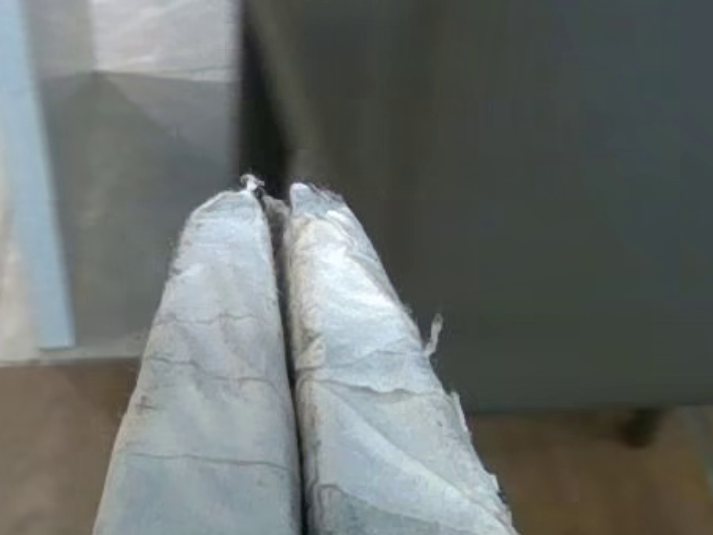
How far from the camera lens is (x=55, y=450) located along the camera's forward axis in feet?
3.241

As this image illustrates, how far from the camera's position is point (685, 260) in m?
0.321

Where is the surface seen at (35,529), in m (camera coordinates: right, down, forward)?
(-0.301, 0.245, 0.921)

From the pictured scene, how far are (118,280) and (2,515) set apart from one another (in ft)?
1.130

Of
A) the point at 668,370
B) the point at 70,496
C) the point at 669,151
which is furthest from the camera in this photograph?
the point at 70,496

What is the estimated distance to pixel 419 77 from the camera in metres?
0.265

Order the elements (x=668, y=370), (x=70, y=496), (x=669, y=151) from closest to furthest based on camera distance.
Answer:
(x=669, y=151)
(x=668, y=370)
(x=70, y=496)

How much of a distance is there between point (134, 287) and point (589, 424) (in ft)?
1.694

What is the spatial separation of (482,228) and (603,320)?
58mm

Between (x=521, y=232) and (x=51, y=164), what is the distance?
715 mm

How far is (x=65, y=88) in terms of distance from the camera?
1.066 metres

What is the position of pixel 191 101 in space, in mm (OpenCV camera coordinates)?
(-247, -245, 1490)

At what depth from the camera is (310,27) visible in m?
0.498

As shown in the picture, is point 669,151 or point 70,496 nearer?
point 669,151

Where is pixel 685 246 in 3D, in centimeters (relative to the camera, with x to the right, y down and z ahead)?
(9.3, -0.6, 31.7)

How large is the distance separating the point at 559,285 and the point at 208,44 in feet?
4.528

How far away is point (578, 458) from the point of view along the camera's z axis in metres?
1.059

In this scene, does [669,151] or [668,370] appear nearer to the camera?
[669,151]

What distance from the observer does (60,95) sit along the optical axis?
3.385ft

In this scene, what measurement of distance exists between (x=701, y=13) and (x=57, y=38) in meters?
0.861

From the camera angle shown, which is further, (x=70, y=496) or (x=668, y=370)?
(x=70, y=496)

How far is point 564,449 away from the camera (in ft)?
3.490

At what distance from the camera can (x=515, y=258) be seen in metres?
0.309
